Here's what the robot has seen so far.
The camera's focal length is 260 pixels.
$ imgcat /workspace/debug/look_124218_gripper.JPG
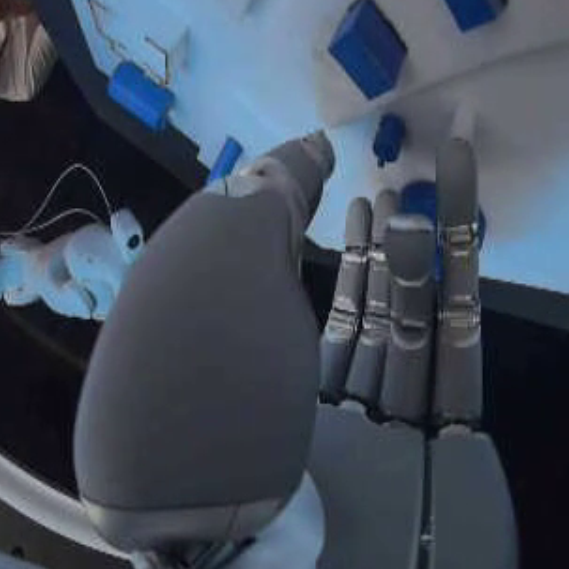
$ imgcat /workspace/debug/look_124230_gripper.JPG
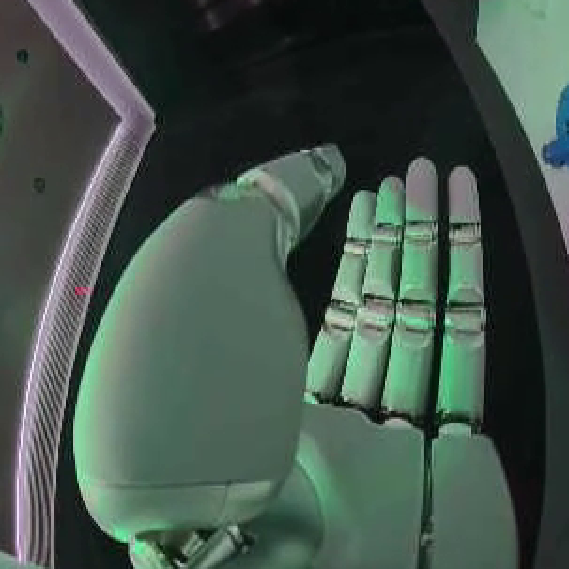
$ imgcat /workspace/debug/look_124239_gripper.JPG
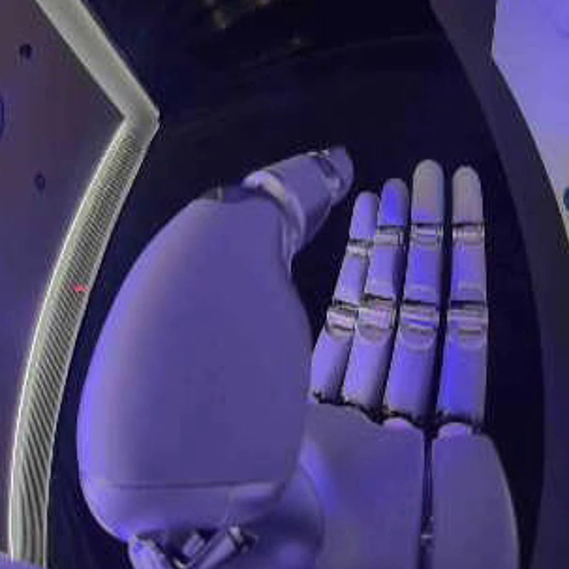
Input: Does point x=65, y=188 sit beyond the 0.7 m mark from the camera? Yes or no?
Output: Yes
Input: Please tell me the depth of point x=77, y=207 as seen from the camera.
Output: 1.147 m
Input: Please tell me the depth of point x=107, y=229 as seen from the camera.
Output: 1.274 m
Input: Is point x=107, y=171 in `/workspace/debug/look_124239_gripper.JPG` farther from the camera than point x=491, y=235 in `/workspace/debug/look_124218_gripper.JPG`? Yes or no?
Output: Yes
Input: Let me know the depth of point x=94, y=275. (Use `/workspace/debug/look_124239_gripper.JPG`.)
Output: 1.210 m
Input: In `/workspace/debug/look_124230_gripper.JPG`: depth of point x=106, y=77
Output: 1.169 m
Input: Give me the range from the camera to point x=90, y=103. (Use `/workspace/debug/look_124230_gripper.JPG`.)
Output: 1.129 m
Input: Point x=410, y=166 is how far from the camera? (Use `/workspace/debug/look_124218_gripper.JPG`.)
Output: 0.128 m
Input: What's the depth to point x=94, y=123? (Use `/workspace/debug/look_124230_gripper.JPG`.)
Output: 1.176 m
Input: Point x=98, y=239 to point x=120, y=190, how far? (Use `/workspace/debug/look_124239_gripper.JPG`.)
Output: 0.287 m
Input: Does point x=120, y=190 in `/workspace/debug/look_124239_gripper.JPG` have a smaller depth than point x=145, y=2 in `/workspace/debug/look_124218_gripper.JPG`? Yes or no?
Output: No
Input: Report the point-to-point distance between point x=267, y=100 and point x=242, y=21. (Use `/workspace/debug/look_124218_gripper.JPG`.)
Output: 0.051 m
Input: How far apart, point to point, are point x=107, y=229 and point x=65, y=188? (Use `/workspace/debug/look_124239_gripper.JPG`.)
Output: 0.325 m
